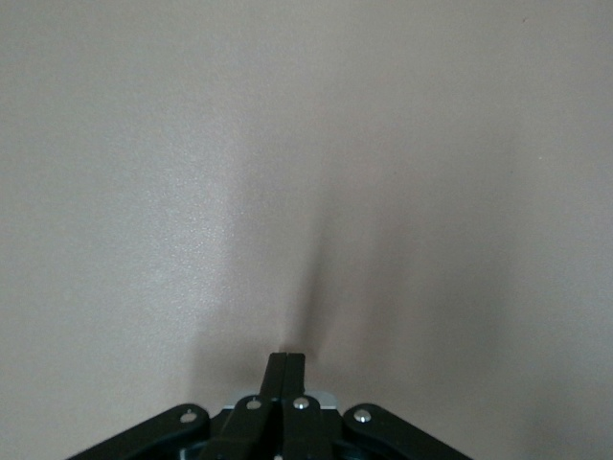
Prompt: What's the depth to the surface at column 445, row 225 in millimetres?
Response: around 165mm

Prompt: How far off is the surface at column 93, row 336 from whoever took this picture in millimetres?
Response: around 156mm

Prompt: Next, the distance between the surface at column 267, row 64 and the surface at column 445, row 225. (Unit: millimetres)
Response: around 106mm

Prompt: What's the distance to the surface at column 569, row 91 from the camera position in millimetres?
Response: around 169mm

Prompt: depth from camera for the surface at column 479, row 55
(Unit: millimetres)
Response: around 168mm

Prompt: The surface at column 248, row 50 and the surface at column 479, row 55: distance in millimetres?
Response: around 104mm

